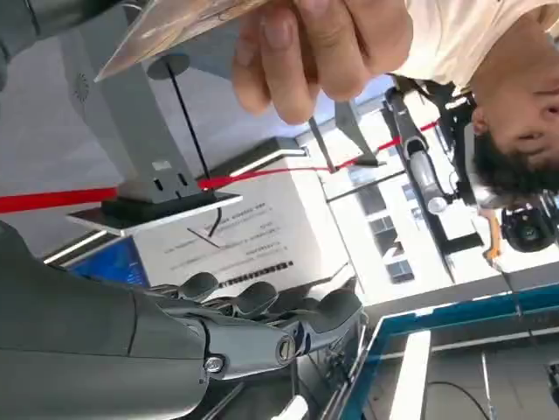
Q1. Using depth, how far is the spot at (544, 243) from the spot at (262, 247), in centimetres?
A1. Approx. 409.5 centimetres.

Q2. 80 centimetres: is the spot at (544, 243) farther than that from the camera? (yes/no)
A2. Yes.

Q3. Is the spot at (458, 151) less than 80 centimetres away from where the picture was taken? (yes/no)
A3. No.

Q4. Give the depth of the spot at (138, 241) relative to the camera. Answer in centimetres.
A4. Approx. 633.1 centimetres.

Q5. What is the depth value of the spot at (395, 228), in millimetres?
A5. Approx. 5848 millimetres.

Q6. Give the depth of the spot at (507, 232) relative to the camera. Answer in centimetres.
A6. Approx. 179.0 centimetres.

